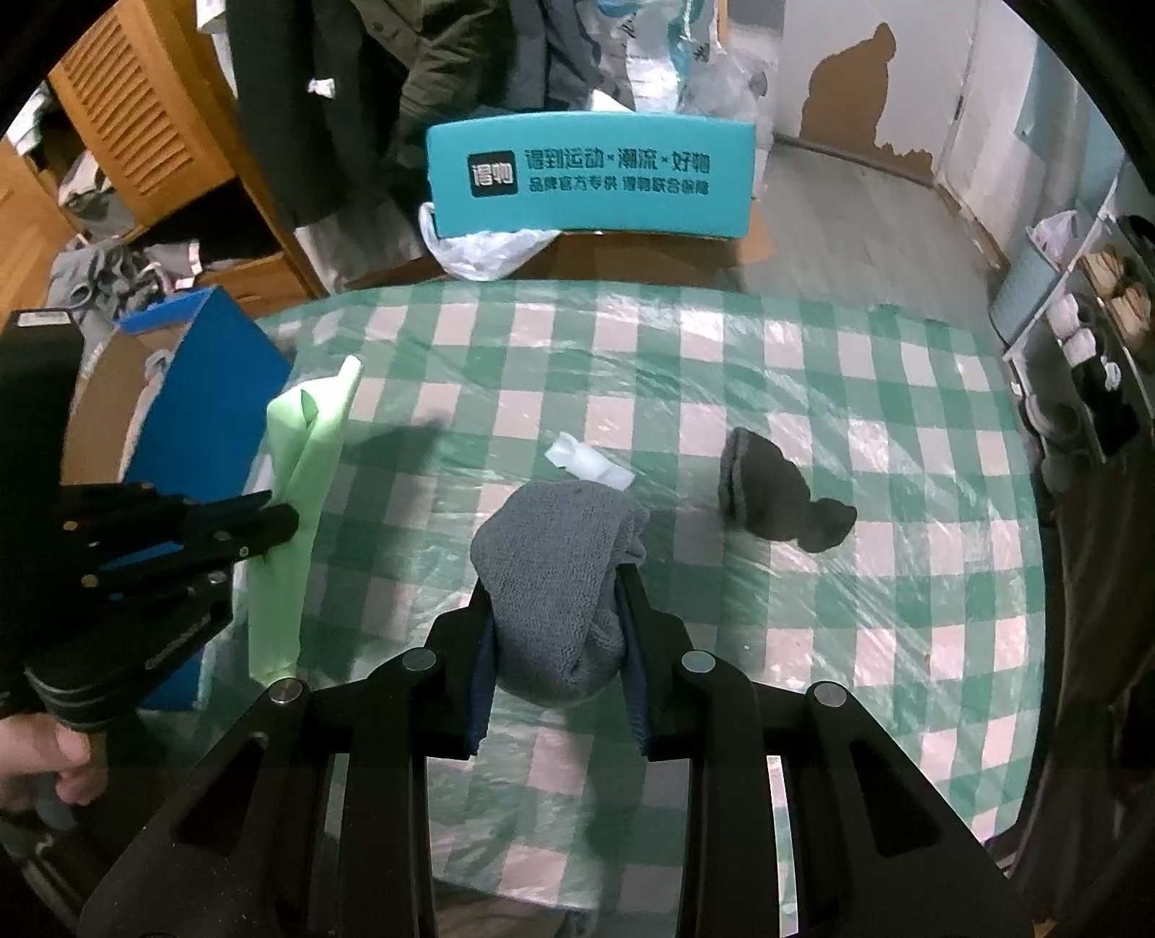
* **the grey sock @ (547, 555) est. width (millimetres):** 33
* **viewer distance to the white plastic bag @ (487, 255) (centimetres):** 44.7
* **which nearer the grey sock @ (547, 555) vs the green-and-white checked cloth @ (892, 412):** grey sock
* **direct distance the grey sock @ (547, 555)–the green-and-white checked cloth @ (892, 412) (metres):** 0.288
